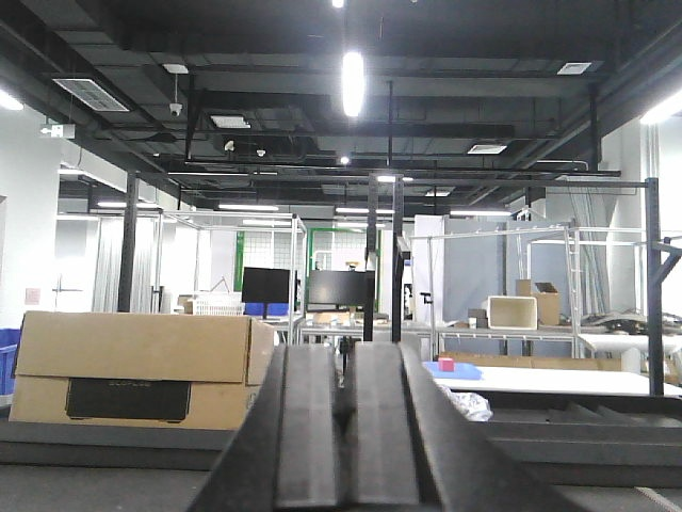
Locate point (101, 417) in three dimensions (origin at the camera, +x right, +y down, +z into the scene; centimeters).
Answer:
(-45.6, 34.4, 103.3)

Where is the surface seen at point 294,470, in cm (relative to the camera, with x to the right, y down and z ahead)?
(-0.6, 3.2, 7.3)

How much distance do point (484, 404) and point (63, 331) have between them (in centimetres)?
118.4

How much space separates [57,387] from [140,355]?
0.172 m

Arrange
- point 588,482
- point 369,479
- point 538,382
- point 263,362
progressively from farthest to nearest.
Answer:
point 538,382 > point 263,362 > point 588,482 > point 369,479

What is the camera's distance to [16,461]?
101.7cm

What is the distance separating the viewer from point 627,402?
5.914 feet

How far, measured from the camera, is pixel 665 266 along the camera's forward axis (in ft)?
6.035

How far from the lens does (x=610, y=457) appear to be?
0.945 meters

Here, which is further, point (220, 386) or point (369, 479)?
point (220, 386)

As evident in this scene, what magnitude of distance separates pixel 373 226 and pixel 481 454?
190.6 centimetres

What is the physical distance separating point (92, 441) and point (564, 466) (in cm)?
86.5

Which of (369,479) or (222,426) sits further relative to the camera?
(222,426)

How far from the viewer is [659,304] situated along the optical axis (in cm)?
192.2

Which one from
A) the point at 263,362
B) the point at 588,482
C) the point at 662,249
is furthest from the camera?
the point at 662,249

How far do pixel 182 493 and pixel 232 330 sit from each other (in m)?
0.294

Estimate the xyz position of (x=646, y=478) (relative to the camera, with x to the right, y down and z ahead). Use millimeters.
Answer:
(545, 424, 948)

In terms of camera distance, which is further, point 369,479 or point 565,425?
point 565,425

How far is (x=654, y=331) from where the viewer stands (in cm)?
190.0

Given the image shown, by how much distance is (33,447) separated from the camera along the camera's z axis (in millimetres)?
1016

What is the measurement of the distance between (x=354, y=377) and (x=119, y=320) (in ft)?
3.517

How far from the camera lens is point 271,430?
0.082 m

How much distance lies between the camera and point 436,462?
0.236ft
